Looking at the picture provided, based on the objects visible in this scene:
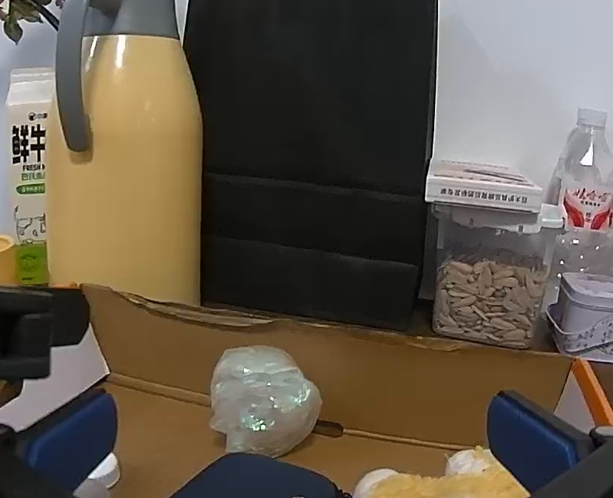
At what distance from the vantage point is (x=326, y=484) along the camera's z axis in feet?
0.823

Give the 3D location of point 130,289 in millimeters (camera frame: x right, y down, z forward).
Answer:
(-142, 33, 447)

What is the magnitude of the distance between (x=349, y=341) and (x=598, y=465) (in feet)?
0.832

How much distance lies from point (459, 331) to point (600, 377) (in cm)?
13.6

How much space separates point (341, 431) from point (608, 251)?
356 mm

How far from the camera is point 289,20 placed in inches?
20.20

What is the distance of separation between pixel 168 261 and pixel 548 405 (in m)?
0.311

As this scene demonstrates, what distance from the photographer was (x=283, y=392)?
0.955 ft

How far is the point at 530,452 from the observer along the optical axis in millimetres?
109

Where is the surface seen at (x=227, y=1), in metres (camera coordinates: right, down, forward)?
(-0.079, -0.247, 0.530)

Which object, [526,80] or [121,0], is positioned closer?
[121,0]

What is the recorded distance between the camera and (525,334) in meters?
0.484

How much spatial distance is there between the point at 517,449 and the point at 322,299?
1.404 feet

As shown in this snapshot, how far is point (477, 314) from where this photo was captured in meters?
0.494

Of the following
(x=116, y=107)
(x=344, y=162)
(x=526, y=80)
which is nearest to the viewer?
(x=116, y=107)

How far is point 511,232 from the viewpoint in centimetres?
46.3

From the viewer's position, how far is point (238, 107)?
54.4cm

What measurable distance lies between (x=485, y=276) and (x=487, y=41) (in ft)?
0.856

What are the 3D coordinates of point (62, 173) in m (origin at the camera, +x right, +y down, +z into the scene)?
(-0.195, -0.061, 0.425)

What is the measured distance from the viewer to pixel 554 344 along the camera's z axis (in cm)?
50.3

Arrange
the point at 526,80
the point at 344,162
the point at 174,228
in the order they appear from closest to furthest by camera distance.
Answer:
1. the point at 174,228
2. the point at 344,162
3. the point at 526,80

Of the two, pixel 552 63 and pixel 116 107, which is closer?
pixel 116 107

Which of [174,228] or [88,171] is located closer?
[88,171]
